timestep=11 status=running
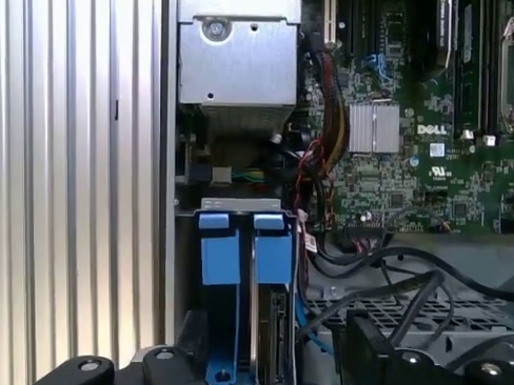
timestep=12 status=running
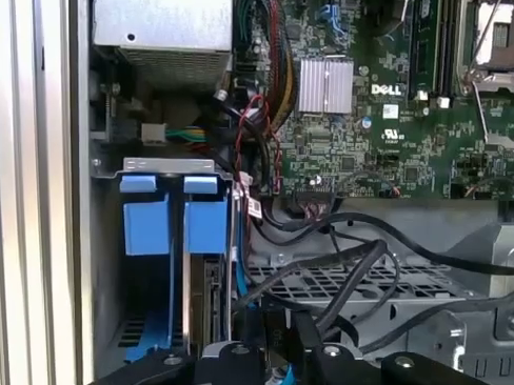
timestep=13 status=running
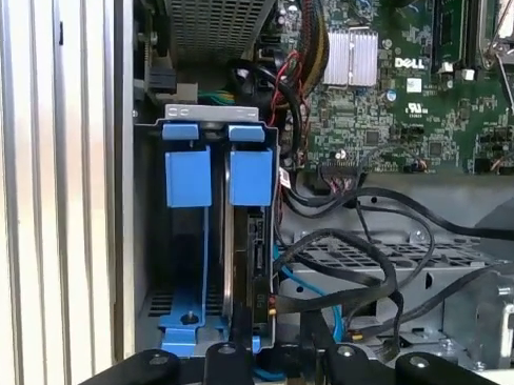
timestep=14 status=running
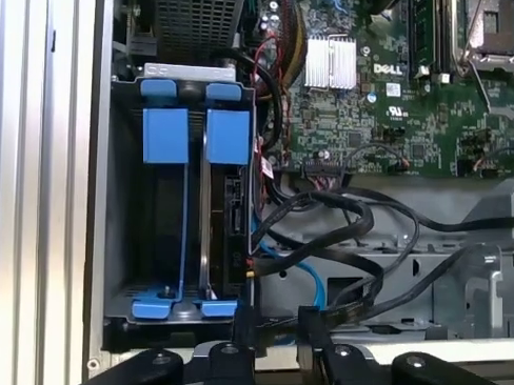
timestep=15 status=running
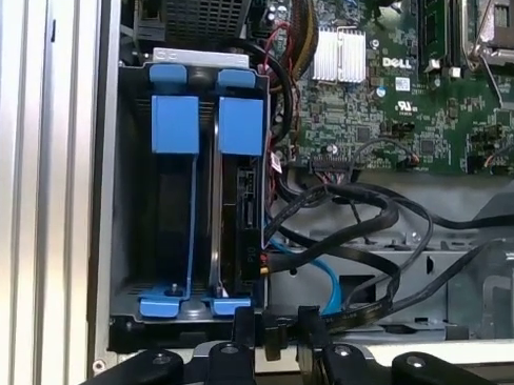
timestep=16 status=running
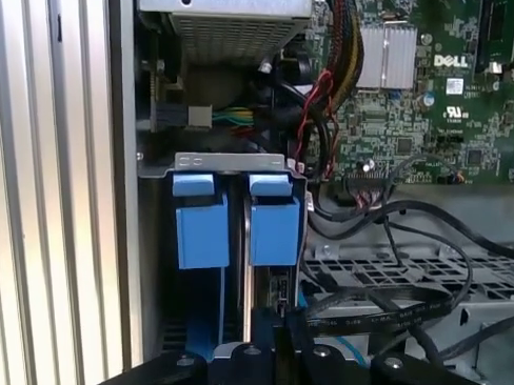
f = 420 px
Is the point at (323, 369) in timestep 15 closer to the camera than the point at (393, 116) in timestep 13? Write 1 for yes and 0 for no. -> 1
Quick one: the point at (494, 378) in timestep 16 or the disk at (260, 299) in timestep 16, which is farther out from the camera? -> The point at (494, 378) in timestep 16.
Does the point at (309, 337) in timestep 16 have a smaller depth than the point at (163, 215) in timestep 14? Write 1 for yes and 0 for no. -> 1
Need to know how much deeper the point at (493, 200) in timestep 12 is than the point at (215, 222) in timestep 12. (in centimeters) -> 16.9 cm.
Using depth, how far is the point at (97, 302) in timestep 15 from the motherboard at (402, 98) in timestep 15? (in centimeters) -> 29.7 cm.
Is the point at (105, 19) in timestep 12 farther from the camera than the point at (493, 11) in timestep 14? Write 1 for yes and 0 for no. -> 0
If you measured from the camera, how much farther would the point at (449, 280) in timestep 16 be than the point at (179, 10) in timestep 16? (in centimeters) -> 14.5 cm.
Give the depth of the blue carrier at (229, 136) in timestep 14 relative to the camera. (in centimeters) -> 20.1 cm.
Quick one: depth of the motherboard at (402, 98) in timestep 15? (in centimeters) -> 35.8 cm.
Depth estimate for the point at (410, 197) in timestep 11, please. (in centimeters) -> 37.4 cm.
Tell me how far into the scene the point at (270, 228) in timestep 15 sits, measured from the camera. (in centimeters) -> 21.2 cm.
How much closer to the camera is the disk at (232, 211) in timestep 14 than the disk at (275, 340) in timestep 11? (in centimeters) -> 3.3 cm.
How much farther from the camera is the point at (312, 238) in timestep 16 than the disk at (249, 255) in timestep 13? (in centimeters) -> 12.2 cm.
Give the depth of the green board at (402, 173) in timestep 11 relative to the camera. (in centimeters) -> 37.4 cm.
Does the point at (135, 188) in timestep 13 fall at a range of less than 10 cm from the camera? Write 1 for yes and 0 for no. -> 0
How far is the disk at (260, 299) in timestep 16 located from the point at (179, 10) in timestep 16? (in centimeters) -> 12.1 cm.
